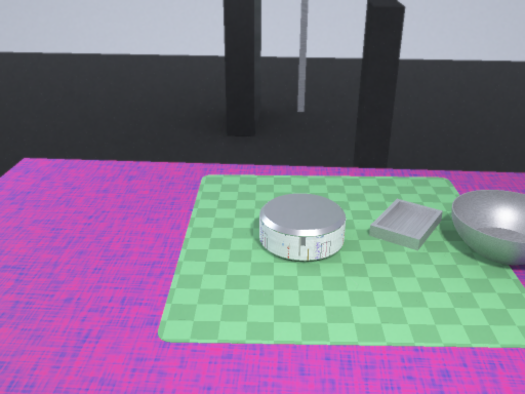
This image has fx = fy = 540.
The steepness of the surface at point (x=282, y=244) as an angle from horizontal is 90 degrees.
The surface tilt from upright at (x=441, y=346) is 87 degrees.
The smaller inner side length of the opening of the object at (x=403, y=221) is 4.2cm.
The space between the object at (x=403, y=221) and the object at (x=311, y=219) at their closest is 2.9cm.
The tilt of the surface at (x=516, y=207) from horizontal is 65 degrees.
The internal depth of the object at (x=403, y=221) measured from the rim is 0.8cm.
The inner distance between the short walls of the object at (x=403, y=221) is 6.3cm.
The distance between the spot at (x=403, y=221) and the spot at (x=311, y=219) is 12.0cm.
